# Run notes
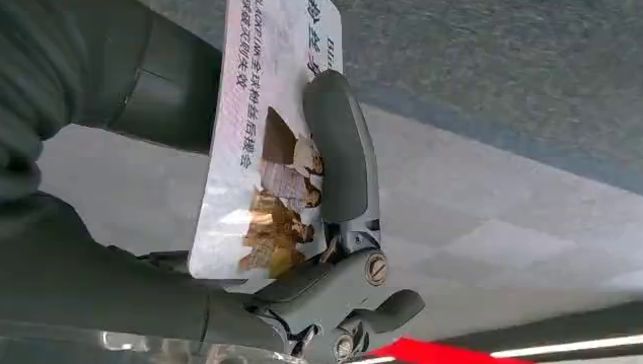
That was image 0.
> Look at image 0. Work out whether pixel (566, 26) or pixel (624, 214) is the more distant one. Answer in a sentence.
Comparing how far pixel (566, 26) and pixel (624, 214) are from the camera, the farther is pixel (624, 214).
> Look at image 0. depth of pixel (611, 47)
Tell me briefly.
In camera coordinates, pixel (611, 47) has a depth of 1.036 m.
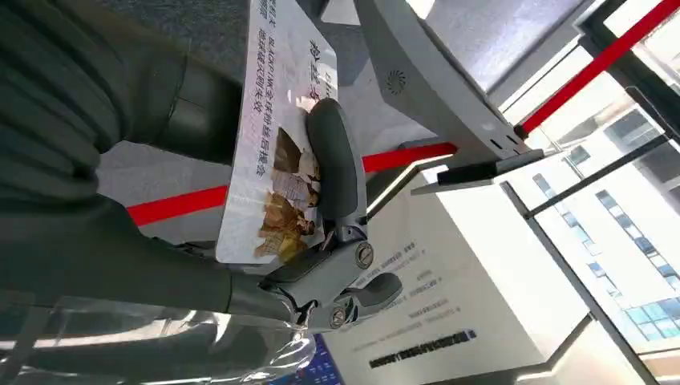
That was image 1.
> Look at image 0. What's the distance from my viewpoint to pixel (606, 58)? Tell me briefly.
From the lens, pixel (606, 58) is about 1.069 m away.
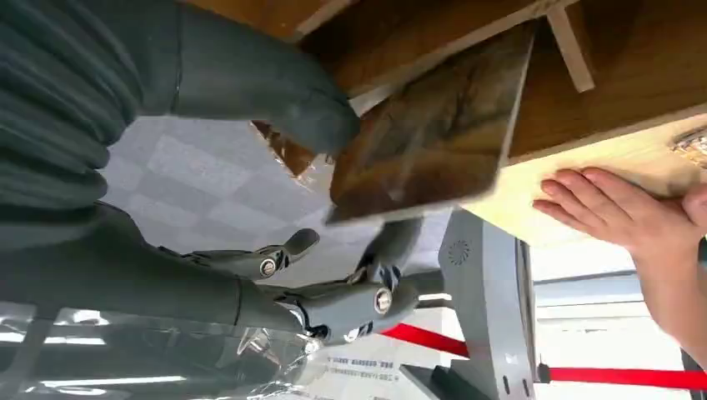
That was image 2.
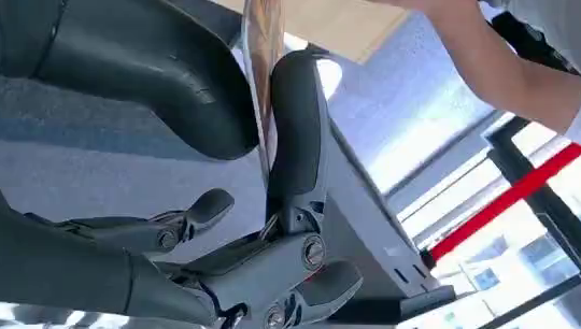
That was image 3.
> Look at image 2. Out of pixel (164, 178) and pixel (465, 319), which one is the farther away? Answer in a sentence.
Between pixel (164, 178) and pixel (465, 319), the one lying at greater depth is pixel (164, 178).
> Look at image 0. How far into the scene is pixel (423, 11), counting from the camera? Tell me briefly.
The camera sees pixel (423, 11) at a depth of 1.064 m.
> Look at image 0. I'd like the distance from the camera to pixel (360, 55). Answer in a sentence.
Relative to the camera, pixel (360, 55) sits at a depth of 1.233 m.
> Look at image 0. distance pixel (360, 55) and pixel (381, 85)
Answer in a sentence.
A string stretched from pixel (360, 55) to pixel (381, 85) would measure 0.135 m.
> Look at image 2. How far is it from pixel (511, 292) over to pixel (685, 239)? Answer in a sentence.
Measured point to point, pixel (511, 292) and pixel (685, 239) are 0.925 m apart.
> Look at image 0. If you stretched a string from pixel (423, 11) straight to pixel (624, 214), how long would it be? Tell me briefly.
The distance of pixel (423, 11) from pixel (624, 214) is about 1.308 m.
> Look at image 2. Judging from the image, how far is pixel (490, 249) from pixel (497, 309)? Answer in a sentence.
Taking depth into account, pixel (490, 249) and pixel (497, 309) are 0.200 m apart.
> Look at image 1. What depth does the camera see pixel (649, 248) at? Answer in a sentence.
As far as I can tell, pixel (649, 248) is 2.976 m from the camera.
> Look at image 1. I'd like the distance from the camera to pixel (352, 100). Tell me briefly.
Pixel (352, 100) lies at roughly 2.196 m from the camera.
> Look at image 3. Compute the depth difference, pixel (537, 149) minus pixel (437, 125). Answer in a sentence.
The camera's distance to pixel (537, 149) is greater than its distance to pixel (437, 125) by 0.574 m.
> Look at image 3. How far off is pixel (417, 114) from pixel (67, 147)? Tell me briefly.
From pixel (67, 147) to pixel (417, 114) it is 1.847 m.
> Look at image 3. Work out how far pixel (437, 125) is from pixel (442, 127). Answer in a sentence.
In the real scene, pixel (437, 125) and pixel (442, 127) are separated by 0.077 m, point to point.
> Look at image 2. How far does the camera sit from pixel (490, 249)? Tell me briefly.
Along the camera's viewing axis, pixel (490, 249) is 1.229 m out.
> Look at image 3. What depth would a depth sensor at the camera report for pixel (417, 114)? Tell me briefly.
Looking through the camera, pixel (417, 114) is about 2.650 m away.
